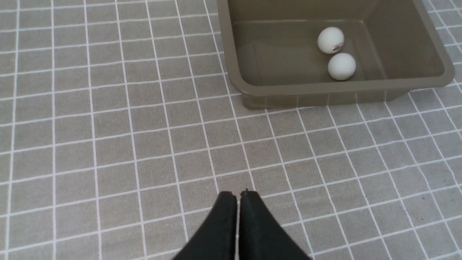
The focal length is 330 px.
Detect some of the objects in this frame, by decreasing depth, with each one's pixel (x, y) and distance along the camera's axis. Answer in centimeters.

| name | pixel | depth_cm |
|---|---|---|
| brown plastic bin | [273, 57] | 51.5 |
| white ball | [331, 39] | 50.9 |
| white ball | [341, 66] | 48.7 |

